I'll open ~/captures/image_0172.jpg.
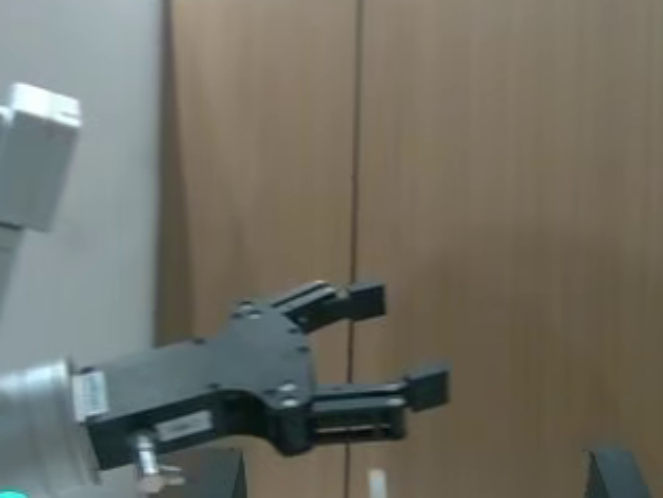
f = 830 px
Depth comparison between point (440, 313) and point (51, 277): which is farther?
Point (51, 277).
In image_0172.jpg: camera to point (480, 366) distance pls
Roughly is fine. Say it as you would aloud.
Sixty-four centimetres.
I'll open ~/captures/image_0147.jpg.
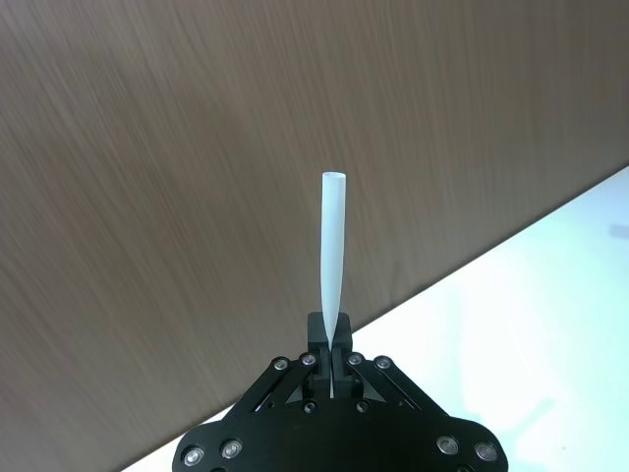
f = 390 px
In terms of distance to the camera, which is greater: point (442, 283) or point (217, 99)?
Point (442, 283).
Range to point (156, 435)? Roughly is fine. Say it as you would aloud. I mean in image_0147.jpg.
Thirty-nine centimetres.
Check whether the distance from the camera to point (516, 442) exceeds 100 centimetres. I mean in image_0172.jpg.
No.
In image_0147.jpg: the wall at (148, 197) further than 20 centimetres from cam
Yes.
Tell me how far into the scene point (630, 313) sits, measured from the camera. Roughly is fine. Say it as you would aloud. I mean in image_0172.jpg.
Fifty-four centimetres.
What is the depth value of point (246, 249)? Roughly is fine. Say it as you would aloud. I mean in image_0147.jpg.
Thirty-eight centimetres.
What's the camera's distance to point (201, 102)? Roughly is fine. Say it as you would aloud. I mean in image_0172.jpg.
Ninety-three centimetres.
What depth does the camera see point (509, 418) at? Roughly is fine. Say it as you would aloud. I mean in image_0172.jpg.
Sixty-two centimetres.
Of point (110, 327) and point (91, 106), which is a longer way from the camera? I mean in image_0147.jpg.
Point (110, 327).
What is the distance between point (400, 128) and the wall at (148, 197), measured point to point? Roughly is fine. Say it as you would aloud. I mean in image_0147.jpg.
Twenty-seven centimetres.
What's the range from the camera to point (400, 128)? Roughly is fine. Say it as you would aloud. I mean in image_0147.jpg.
Forty-two centimetres.
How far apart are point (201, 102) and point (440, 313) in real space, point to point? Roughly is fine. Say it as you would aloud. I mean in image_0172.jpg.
Forty-one centimetres.
